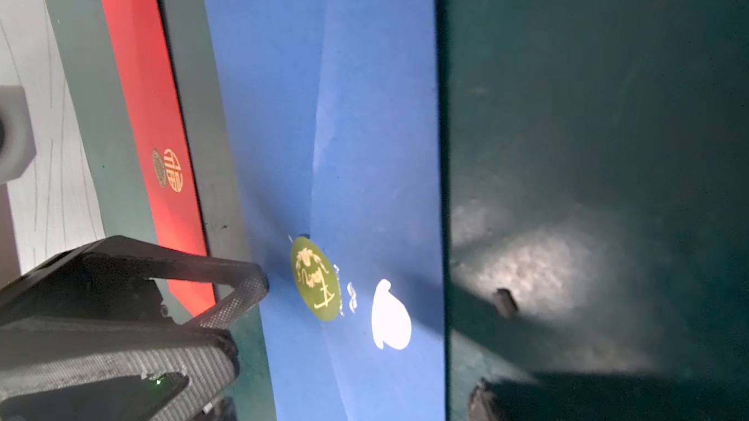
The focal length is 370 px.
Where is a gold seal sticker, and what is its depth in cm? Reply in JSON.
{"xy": [316, 279], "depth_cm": 13.8}
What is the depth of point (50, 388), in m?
0.10
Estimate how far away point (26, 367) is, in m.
0.10
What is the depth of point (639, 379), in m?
0.07
